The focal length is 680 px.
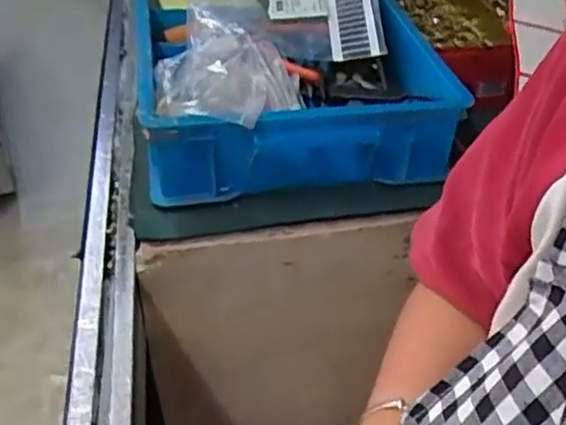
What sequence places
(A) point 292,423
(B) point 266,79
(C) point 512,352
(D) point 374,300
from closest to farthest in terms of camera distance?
(C) point 512,352 < (B) point 266,79 < (D) point 374,300 < (A) point 292,423

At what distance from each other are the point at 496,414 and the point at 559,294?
0.05 meters

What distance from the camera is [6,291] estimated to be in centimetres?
52.6

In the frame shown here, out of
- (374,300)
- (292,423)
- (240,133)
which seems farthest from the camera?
(292,423)

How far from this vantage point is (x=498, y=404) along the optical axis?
26.2 cm

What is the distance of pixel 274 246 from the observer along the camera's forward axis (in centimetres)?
55.9

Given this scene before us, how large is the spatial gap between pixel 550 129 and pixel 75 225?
0.42 metres

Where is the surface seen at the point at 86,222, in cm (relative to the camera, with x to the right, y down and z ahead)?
(-16.8, 0.8, 59.3)

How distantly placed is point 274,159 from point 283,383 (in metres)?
0.27

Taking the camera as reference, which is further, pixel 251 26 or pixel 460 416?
pixel 251 26

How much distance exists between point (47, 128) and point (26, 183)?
0.237 ft

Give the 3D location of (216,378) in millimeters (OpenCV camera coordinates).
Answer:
(-65, 161, 672)

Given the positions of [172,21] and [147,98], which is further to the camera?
[172,21]

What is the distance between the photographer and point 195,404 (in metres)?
0.68

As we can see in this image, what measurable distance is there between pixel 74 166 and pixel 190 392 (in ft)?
1.14

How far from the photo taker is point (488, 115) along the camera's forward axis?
71.0 cm

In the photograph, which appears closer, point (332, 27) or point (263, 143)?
point (263, 143)

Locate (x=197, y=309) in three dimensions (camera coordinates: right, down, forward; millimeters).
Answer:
(-73, 84, 594)

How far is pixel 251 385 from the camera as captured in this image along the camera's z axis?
2.288 ft

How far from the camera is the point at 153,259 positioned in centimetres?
54.5

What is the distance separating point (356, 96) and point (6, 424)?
37.7cm

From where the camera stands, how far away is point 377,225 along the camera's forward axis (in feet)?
1.84

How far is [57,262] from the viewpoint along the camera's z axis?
547 millimetres
